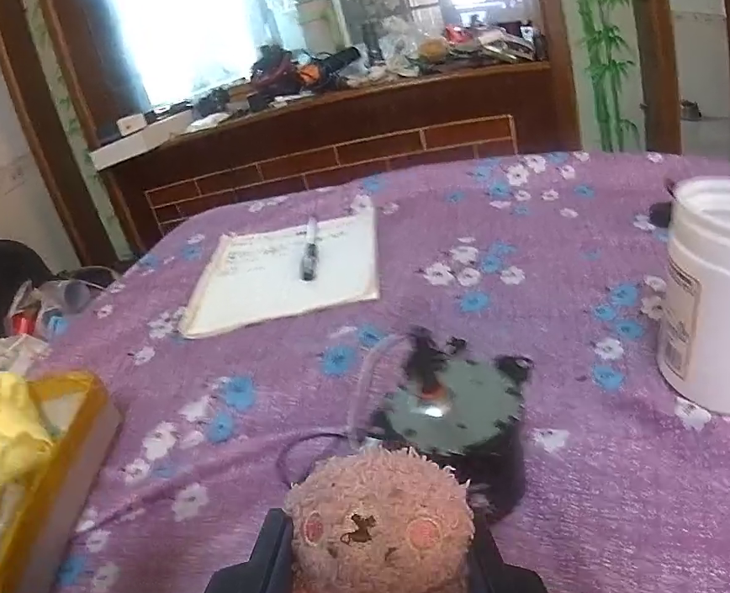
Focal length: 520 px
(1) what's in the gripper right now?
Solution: a fuzzy pink plush item
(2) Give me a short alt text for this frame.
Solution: A gripper's view over a purple floral tablecloth with a notebook, a white tub and other items on it.
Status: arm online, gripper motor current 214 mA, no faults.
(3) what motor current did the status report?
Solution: 214 mA
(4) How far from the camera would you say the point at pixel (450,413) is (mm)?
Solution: 202 mm
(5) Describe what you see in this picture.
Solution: A fuzzy pink plush item sits between dark gripper jaws above a purple flowered cloth, with a pen on an open page, a round grey-green and black object, a white tub and a yellow-edged box around it, and a cluttered ledge behind.
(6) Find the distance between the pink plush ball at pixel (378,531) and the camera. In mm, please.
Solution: 97 mm
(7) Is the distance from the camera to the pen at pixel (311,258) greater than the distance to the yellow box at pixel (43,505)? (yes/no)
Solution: yes
